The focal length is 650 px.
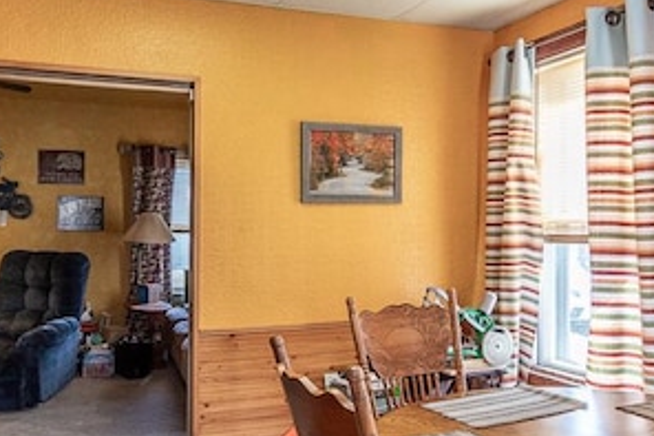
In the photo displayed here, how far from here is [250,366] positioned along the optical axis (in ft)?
10.1

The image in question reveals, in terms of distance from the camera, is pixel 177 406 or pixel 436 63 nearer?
pixel 436 63

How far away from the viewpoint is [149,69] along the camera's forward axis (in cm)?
295

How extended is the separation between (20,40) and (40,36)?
8 cm

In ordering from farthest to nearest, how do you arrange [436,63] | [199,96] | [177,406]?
[177,406], [436,63], [199,96]

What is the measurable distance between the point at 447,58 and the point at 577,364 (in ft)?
5.63

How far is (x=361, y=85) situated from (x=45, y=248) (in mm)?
4252

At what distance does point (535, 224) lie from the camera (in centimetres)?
335

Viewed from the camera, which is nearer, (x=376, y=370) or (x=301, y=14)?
(x=376, y=370)

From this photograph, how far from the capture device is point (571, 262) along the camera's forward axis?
339 centimetres

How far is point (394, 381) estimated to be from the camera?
249cm

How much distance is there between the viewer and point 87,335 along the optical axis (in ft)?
20.0

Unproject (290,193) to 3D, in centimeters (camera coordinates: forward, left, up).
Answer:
(322, 19, 12)

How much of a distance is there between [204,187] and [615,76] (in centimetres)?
184

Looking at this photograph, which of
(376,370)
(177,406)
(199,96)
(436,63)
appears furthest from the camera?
(177,406)

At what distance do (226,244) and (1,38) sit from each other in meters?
1.33

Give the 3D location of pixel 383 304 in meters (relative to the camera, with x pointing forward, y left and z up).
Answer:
(3.39, -0.28, -0.45)

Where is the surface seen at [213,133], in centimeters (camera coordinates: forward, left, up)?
(306, 55, 40)

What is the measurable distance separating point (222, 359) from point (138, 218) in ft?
11.8

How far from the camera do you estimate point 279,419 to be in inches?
123

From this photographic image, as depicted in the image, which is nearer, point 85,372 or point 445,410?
point 445,410

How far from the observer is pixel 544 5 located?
3.30m

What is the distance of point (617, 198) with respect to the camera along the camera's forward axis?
2810 millimetres
